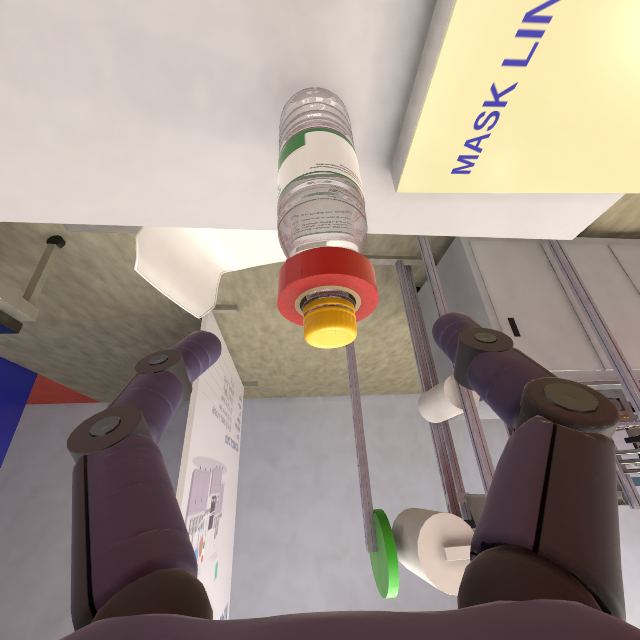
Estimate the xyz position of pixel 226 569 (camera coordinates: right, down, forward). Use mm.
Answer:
(-938, 2503, 3082)

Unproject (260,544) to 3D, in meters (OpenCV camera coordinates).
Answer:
(-0.808, 3.048, 4.172)

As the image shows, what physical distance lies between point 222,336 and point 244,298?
75.2 centimetres

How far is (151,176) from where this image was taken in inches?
12.55

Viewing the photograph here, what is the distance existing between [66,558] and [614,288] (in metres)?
6.21

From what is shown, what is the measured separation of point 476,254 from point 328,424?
156.84 inches

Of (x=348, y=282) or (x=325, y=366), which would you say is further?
(x=325, y=366)

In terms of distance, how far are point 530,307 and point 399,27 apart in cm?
165.6

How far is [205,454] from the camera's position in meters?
2.27

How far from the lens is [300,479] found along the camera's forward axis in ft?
15.06

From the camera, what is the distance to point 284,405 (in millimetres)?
5086

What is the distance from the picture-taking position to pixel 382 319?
2857 mm

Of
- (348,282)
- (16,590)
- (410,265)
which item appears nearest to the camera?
(348,282)

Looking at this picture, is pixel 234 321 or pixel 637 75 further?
pixel 234 321

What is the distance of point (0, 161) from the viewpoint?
0.30 m

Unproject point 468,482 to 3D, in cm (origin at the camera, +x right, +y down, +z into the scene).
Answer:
(231.9, 253.8, 479.8)

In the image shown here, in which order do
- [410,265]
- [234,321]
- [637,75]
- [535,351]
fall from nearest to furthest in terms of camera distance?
[637,75], [535,351], [410,265], [234,321]

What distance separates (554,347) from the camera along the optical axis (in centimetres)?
143.9

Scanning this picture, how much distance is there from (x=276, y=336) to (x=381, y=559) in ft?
6.97

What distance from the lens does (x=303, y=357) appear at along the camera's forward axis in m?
3.60

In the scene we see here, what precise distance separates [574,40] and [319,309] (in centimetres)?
25.5

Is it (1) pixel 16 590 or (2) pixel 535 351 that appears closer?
(2) pixel 535 351

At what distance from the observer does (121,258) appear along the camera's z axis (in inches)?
76.41
